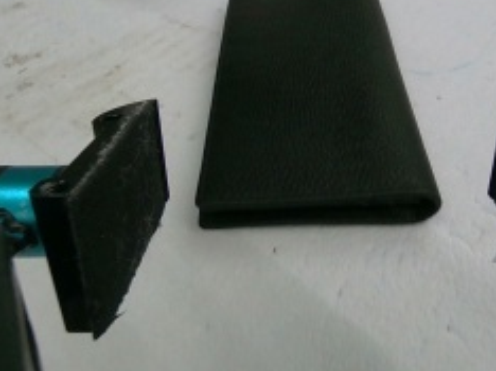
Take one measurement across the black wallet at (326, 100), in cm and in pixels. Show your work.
Physical size ≈ 9.1 cm
Edges: (212, 104), (409, 98)
Apparent size = √((409 − 212)² + (104 − 98)²) = 197 px
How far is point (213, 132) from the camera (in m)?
0.201
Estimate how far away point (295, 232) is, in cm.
18.1
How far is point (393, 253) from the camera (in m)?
0.173
